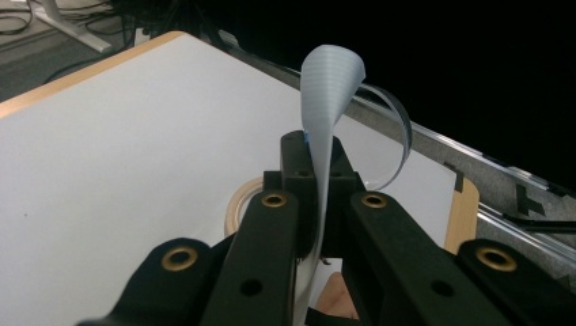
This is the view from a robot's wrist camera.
(1) I'd like to know which is nearer the camera: the spot at column 128, row 15 or the spot at column 495, row 197.
Solution: The spot at column 495, row 197.
(2) Say how much deeper the spot at column 474, row 175 sits than the spot at column 71, row 222. Answer in cm. Don't use digits.
Solution: One hundred twelve centimetres.
(3) Depth of the spot at column 275, row 45 from the viewer? Answer in cm. Don't use digits.
Solution: One hundred thirty-five centimetres.
(4) Say the depth of the spot at column 389, row 279. Answer in cm. Don't use digits.
Solution: Six centimetres.
(5) how far is the spot at column 128, row 15 from the spot at column 474, row 175 in real life
Answer in cm. Don't use digits.
Solution: Two hundred ten centimetres.
